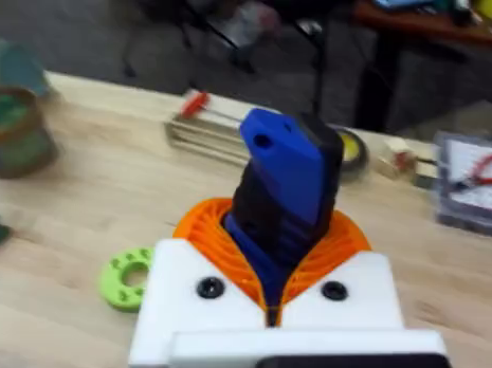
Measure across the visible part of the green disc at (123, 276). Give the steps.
Physical span ≈ 8.0 cm
Endpoints: (116, 307), (130, 250)
Span in the image = √((130 − 116)² + (307 − 250)²) = 59 px
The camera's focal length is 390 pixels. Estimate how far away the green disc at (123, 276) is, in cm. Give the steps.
Depth = focal length × physical span / span in the image = 390 × 8.0 / 59 = 52.9 cm
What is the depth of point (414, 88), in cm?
237.0
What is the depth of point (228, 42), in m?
2.598
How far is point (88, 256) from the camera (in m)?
0.548
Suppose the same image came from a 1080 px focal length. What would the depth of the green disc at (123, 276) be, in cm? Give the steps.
Depth = focal length × physical span / span in the image = 1080 × 8.0 / 59 = 146.4 cm
